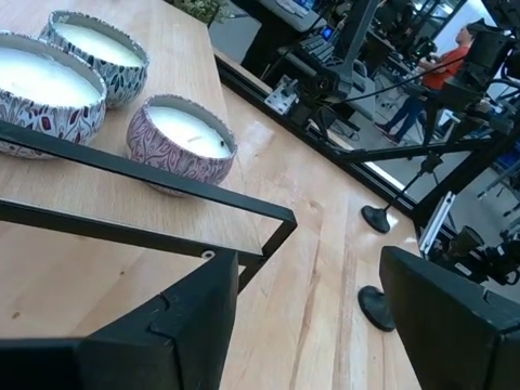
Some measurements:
In the wrist camera view, aligning the jaws with the patterned candle jar at x=15, y=80 takes a move of 0.125 meters left and 0.052 meters up.
Depth aside, aligning with the patterned cup at x=66, y=122 needs a move of 0.103 meters left and 0.034 meters up.
In this image, the speckled cup at x=155, y=151 sits on the gripper's left.
In the pointing direction, the distance still to close between the jaws and the patterned candle jar at x=15, y=80 is 0.066 meters.
